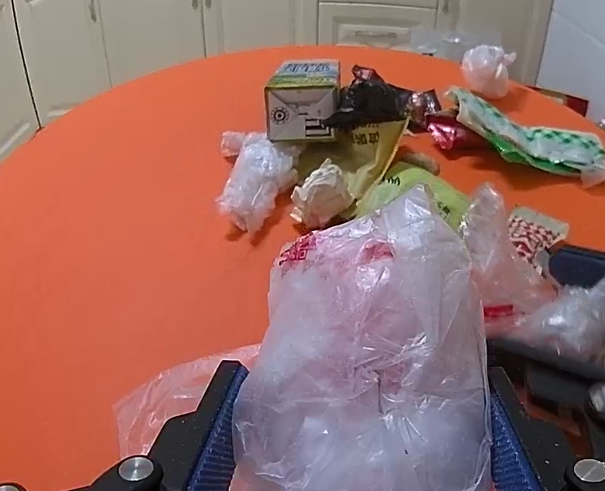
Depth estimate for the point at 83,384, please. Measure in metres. 0.222
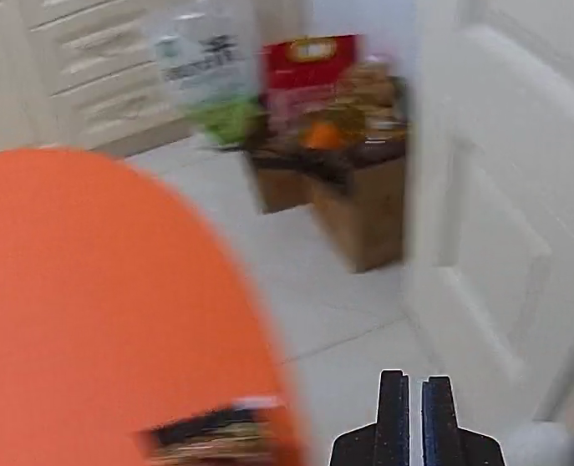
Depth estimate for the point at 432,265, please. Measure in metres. 0.926
